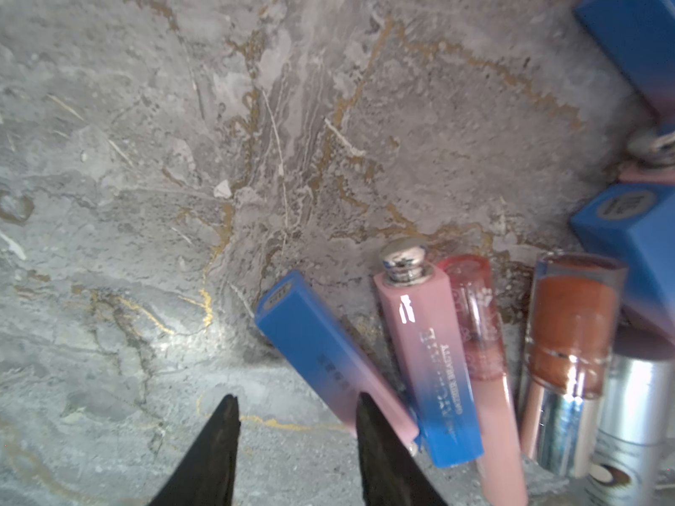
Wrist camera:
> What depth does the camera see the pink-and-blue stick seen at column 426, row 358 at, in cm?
9.8 centimeters.
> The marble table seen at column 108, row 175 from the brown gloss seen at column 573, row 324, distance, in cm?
16.9 centimeters.
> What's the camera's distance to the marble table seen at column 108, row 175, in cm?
10.0 centimeters.
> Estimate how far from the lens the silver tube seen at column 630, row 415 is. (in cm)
10.6 centimeters.
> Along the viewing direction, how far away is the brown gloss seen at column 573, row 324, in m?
0.097 meters.
